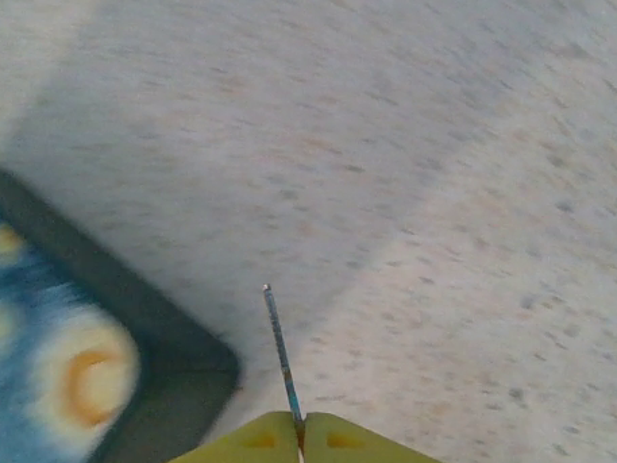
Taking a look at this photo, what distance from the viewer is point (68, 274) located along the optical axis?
14.7 cm

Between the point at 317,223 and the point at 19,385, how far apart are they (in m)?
0.12

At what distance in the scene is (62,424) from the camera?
0.441 ft

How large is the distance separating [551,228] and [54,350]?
16.6 centimetres

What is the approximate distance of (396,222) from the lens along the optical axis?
0.668 ft

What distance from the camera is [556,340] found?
0.18 m

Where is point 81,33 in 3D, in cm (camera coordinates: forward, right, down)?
(27.0, -11.7, -10.2)

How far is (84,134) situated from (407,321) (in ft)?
0.58

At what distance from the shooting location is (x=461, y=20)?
218 millimetres

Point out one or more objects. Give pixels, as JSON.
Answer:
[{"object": "key", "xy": [282, 362]}]

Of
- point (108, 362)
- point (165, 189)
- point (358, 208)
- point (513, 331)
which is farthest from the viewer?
point (165, 189)

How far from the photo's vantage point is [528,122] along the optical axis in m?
0.20

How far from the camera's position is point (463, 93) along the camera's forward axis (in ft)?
0.69

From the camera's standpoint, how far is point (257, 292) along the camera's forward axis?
0.691 ft

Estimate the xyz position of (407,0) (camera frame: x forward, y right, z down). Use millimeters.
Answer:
(227, 42, -98)

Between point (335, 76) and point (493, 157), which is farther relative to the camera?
point (335, 76)

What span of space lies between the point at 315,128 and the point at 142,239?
89 mm

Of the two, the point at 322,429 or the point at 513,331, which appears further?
the point at 513,331
